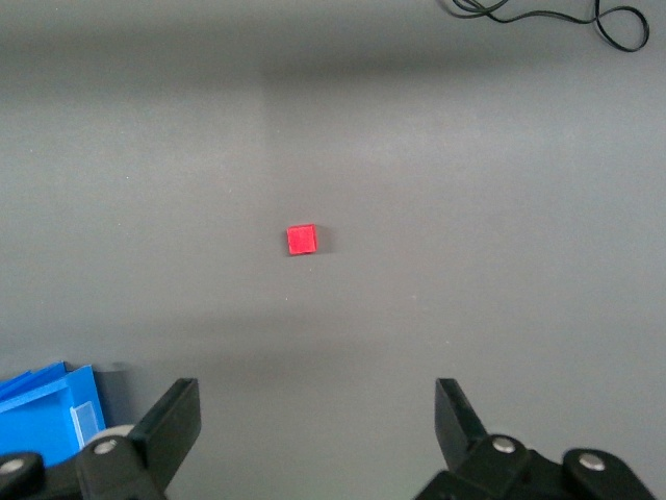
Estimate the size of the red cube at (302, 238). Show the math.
True span ~ 4.1 cm
Opposite edges: (287, 241), (315, 237)
Span in the image = sqrt((315 - 287)**2 + (241 - 237)**2) = 28 px
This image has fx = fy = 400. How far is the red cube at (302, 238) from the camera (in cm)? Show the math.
Distance from the camera = focal length * true span / span in the image = 400 * 4.1 / 28 = 58.6 cm
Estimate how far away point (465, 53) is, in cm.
55.8
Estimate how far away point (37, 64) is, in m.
0.577
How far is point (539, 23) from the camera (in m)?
0.548
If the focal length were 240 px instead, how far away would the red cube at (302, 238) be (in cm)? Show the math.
Distance from the camera = focal length * true span / span in the image = 240 * 4.1 / 28 = 35.1 cm
